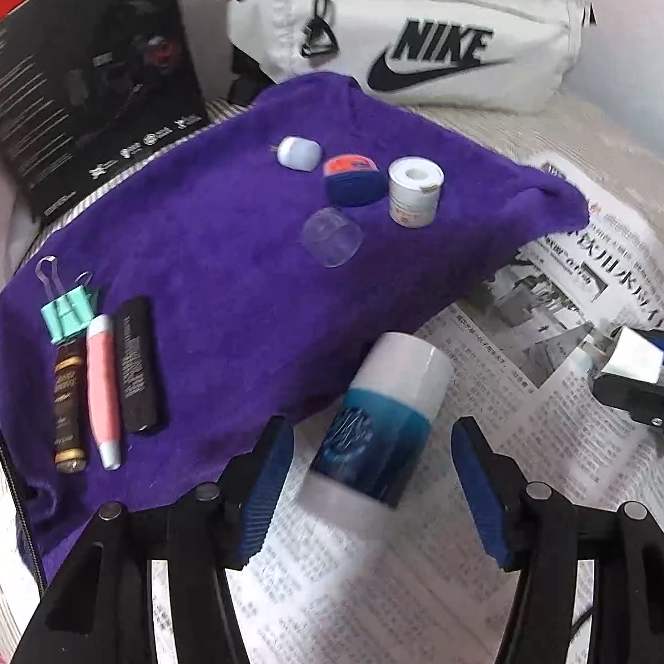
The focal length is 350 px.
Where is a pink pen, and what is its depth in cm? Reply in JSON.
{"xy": [104, 389], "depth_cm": 13.7}
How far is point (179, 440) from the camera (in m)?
0.14
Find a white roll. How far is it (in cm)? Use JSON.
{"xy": [415, 189], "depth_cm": 17.0}
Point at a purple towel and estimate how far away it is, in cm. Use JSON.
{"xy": [220, 259], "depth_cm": 18.7}
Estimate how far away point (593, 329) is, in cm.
17.0
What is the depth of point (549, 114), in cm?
30.1
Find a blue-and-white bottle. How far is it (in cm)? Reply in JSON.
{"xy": [387, 418], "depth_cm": 11.6}
